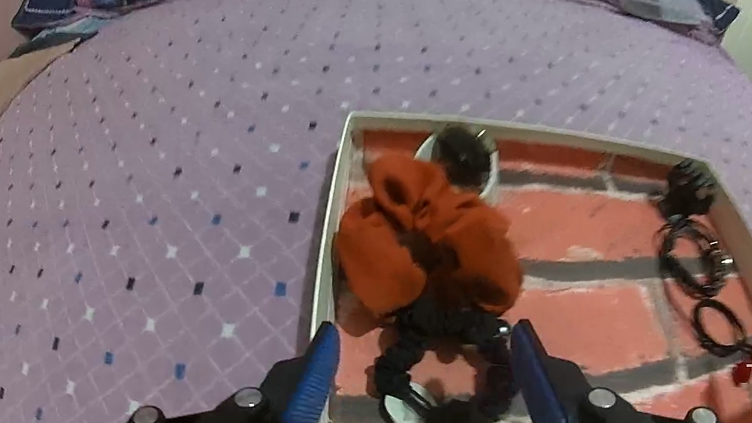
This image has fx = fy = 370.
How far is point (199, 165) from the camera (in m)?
0.246
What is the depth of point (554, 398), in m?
0.076
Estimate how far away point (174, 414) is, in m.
0.135
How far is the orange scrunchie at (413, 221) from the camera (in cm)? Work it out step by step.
Real size ≈ 7.7 cm
Edge pixels: (336, 235), (505, 233)
Size in pixels = √((505 - 336)² + (235 - 233)²) = 169 px
Depth = focal length · real size / size in pixels = 370 · 7.7 / 169 = 16.9 cm
